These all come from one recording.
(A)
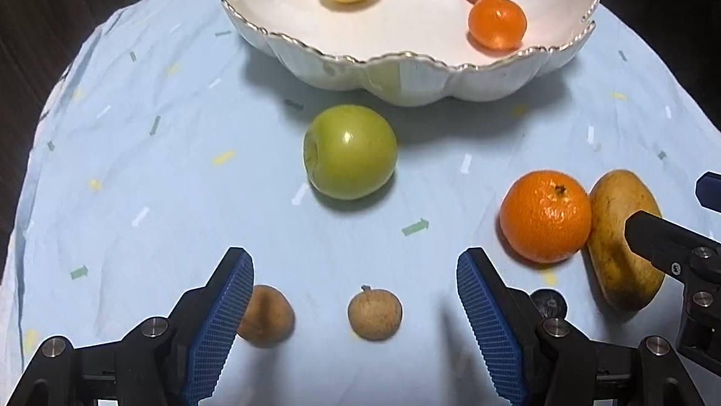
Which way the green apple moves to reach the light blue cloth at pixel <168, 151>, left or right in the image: left.
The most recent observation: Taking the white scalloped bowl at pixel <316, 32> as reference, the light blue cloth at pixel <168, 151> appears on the left side in the photo.
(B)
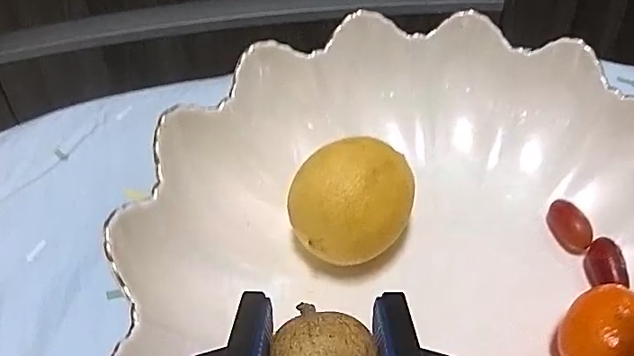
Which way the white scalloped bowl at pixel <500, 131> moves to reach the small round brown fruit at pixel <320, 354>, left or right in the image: left.
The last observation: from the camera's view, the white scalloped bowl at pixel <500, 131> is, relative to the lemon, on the right.
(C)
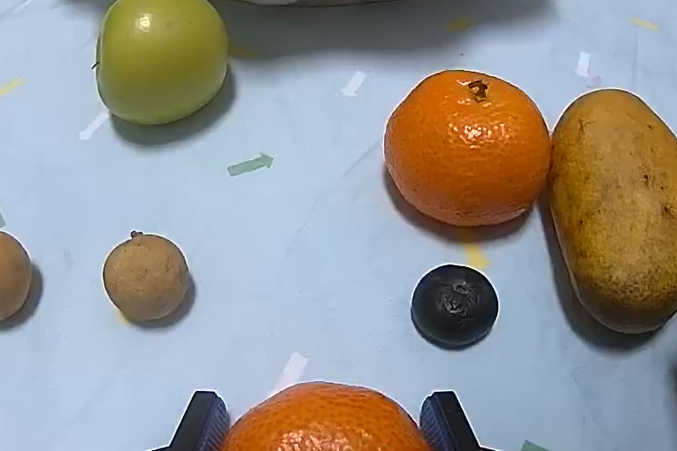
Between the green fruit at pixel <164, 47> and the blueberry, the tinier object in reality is the blueberry.
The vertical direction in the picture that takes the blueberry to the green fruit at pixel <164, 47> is up.
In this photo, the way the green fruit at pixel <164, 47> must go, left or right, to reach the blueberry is right.
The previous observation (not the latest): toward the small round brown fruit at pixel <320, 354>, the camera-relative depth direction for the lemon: closer
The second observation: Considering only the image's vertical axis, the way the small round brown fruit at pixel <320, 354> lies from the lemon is down.
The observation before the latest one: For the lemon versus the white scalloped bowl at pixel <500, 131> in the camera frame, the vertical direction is down.
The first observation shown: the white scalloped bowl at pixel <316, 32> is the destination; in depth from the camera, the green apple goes farther
